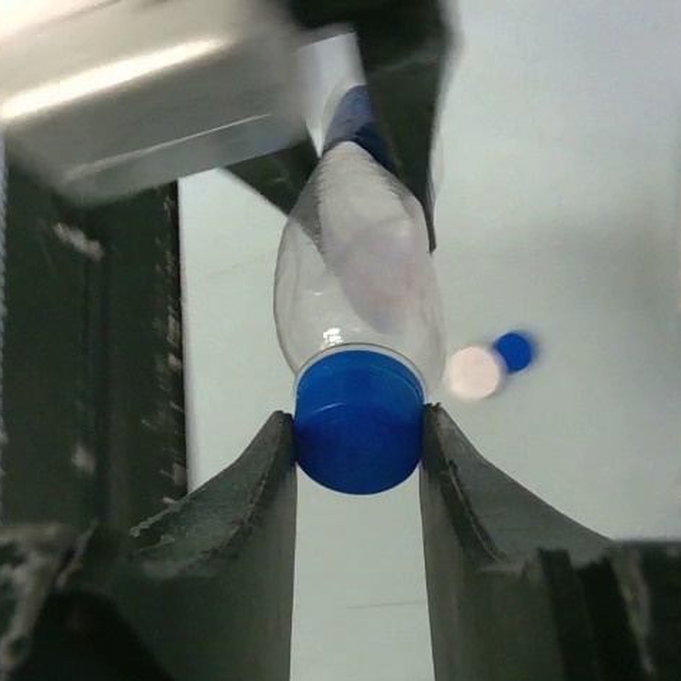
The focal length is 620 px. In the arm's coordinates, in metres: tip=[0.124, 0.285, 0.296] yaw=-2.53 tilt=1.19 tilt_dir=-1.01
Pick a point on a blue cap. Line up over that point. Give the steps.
Blue cap: pixel (359, 394)
Going straight down, the gripper lands at: (359, 418)
Gap right in the image ≈ -0.002 m
Gap up in the image ≈ 0.001 m
Image right, in the arm's axes = (cos(yaw), sin(yaw)) = (cos(-2.53), sin(-2.53)) = (-0.819, -0.574)
Image up, in the arm's axes = (-sin(yaw), cos(yaw)) = (0.574, -0.819)
Move = gap right × image right + gap up × image up = -0.002 × (-0.819, -0.574) + 0.001 × (0.574, -0.819) = (0.002, 0.000) m
Target = tip + move = (0.124, 0.285) + (0.002, 0.000) = (0.126, 0.285) m
Length of the move = √(0.002² + 0.000²) = 0.002 m
Lined up before the move (within 0.02 m)? 0.002 < 0.02, so yes
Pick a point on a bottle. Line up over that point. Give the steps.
Bottle: pixel (355, 282)
Going straight down, the gripper lands at: (359, 418)
Gap right in the image ≈ -0.001 m
Gap up in the image ≈ 0.034 m
Image right, in the arm's axes = (cos(yaw), sin(yaw)) = (cos(-2.53), sin(-2.53)) = (-0.819, -0.574)
Image up, in the arm's axes = (-sin(yaw), cos(yaw)) = (0.574, -0.819)
Move = gap right × image right + gap up × image up = -0.001 × (-0.819, -0.574) + 0.034 × (0.574, -0.819) = (0.020, -0.027) m
Target = tip + move = (0.124, 0.285) + (0.020, -0.027) = (0.144, 0.258) m
Length of the move = √(0.020² + (-0.027)²) = 0.034 m
Lined up before the move (within 0.02 m)? 0.034 ≥ 0.02, so no
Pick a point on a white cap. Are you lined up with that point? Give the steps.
White cap: pixel (472, 365)
Going straight down, the gripper lands at: (359, 418)
Gap right in the image ≈ 0.110 m
Gap up in the image ≈ 0.092 m
Image right, in the arm's axes = (cos(yaw), sin(yaw)) = (cos(-2.53), sin(-2.53)) = (-0.819, -0.574)
Image up, in the arm's axes = (-sin(yaw), cos(yaw)) = (0.574, -0.819)
Move = gap right × image right + gap up × image up = 0.110 × (-0.819, -0.574) + 0.092 × (0.574, -0.819) = (-0.037, -0.138) m
Target = tip + move = (0.124, 0.285) + (-0.037, -0.138) = (0.087, 0.147) m
Length of the move = √((-0.037)² + (-0.138)²) = 0.143 m
Lined up (within 0.02 m)? 0.143 ≥ 0.02, so no
